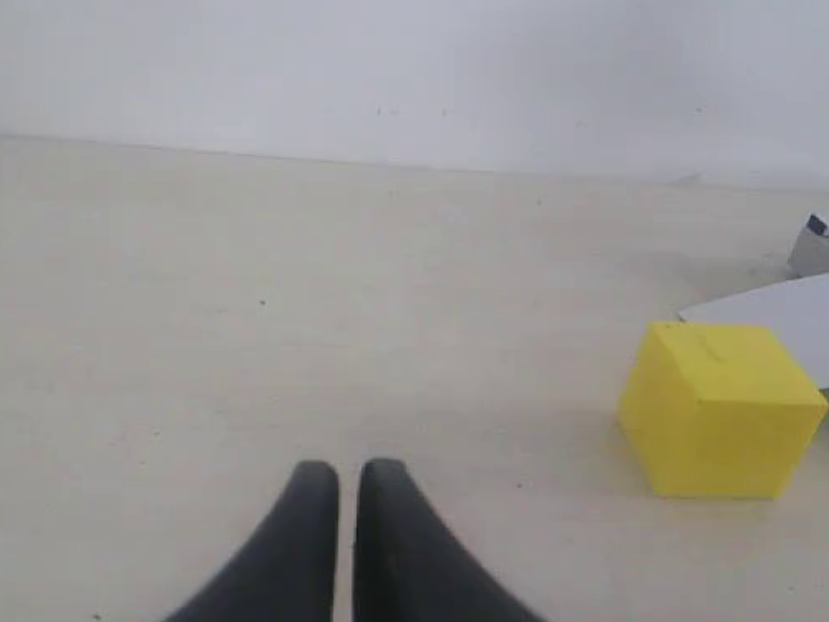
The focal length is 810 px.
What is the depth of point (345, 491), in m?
0.102
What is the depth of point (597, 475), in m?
0.391
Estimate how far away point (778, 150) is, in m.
0.716
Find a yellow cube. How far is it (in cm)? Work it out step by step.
Location: (720, 410)
Edge pixels: (720, 494), (724, 325)
Apparent size = sqrt((724 - 720)^2 + (494 - 325)^2) = 169 px
Actual size ≈ 8.1 cm
Distance = focal length * actual size / apparent size = 810 * 8.1 / 169 = 38.8 cm
